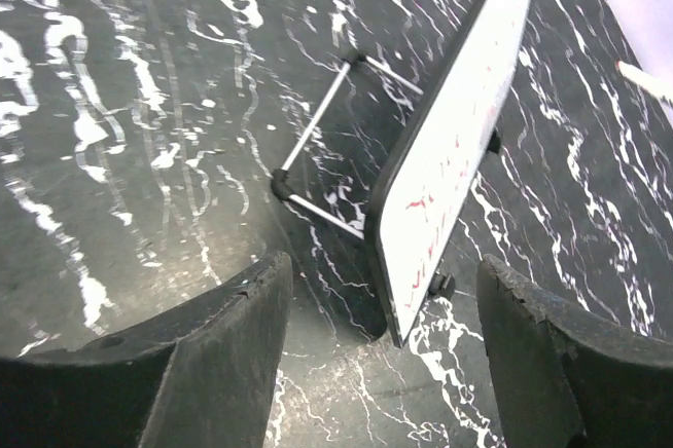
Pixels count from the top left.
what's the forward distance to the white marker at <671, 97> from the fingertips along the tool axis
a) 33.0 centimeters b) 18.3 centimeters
b
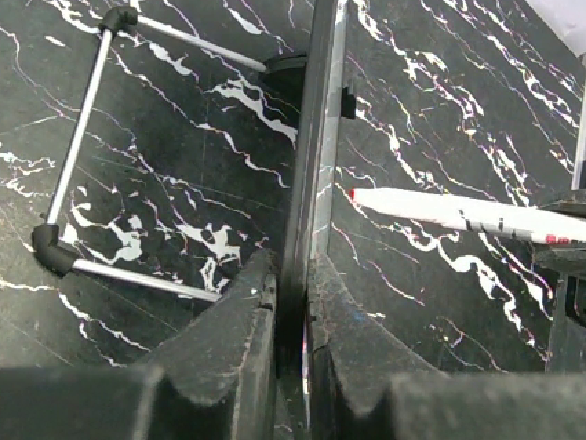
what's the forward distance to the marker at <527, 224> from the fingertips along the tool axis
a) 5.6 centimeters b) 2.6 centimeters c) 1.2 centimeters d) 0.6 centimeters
b
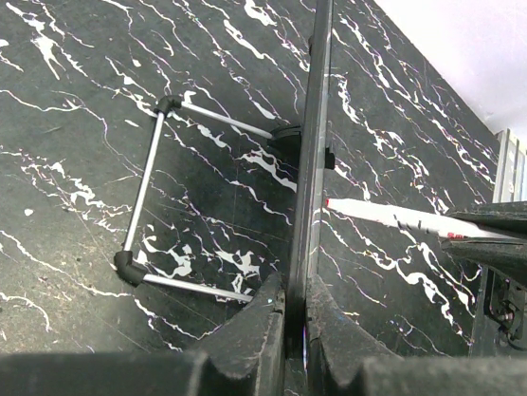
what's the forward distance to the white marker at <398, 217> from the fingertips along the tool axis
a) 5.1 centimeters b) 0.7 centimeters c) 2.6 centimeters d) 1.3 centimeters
a
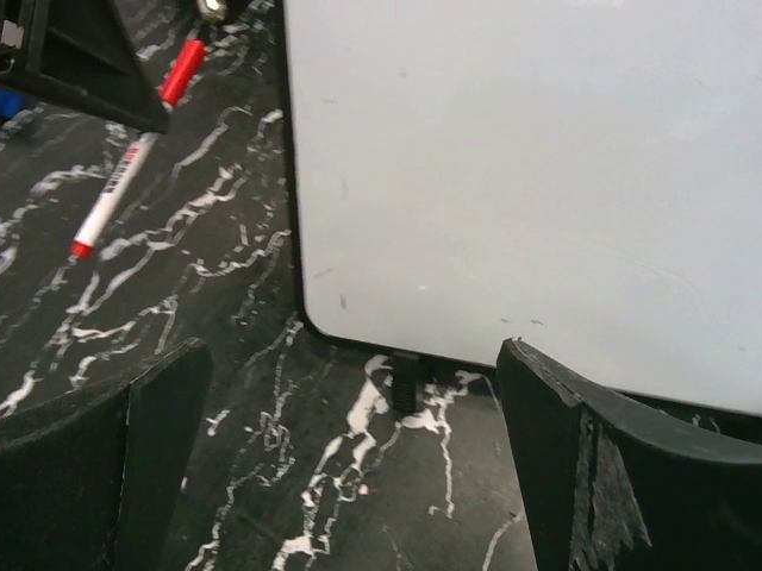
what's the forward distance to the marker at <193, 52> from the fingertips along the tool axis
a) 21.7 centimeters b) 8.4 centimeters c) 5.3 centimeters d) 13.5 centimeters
a
